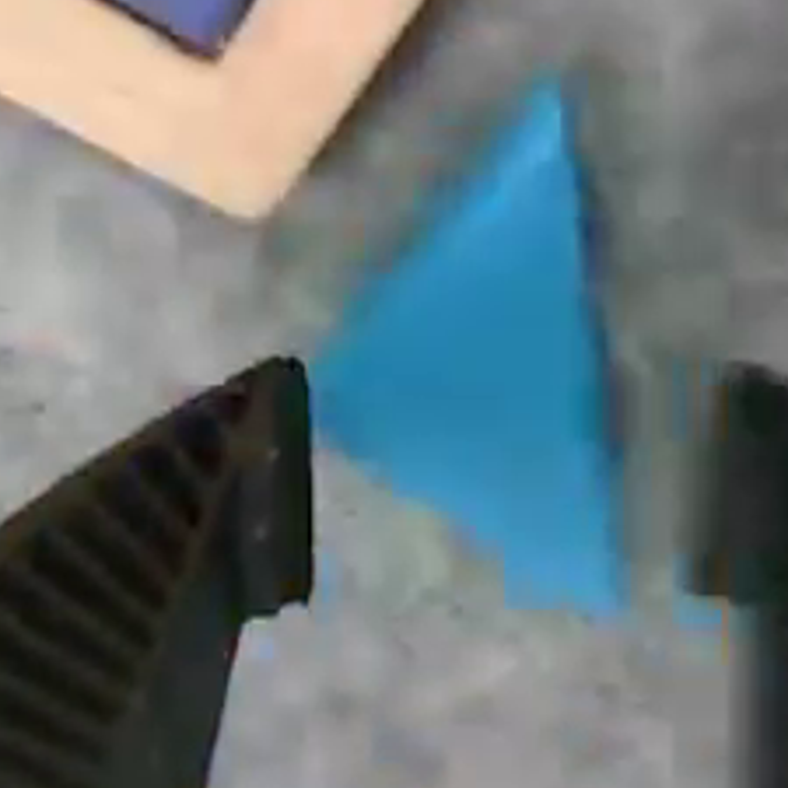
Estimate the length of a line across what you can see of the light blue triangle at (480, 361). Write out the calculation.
Physical size ≈ 2.3 cm
Edge pixels: (314, 383), (599, 347)
Size in the image = √((599 − 314)² + (383 − 347)²) = 287 px
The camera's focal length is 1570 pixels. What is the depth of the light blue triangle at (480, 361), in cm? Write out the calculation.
Depth = focal length × physical size ÷ size in the image = 1570 × 2.3 ÷ 287 = 12.6 cm
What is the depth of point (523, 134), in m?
0.121
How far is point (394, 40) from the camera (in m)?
0.122
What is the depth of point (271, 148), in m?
0.116
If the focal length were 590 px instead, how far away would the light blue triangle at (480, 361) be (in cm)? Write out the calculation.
Depth = focal length × physical size ÷ size in the image = 590 × 2.3 ÷ 287 = 4.7 cm
